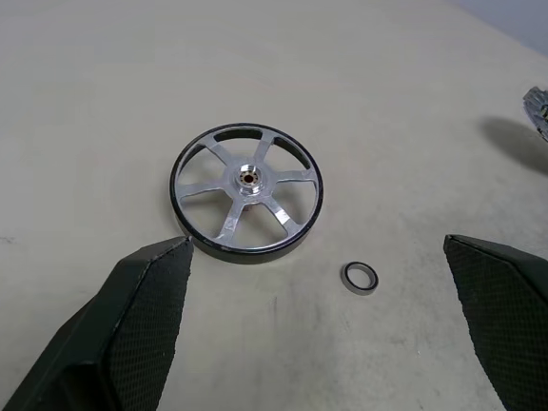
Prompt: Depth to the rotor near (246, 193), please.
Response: 19.4 cm

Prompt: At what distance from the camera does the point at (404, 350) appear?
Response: 17.6 cm

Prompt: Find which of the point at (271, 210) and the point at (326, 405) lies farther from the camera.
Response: the point at (271, 210)

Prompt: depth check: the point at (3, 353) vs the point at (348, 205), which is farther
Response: the point at (348, 205)

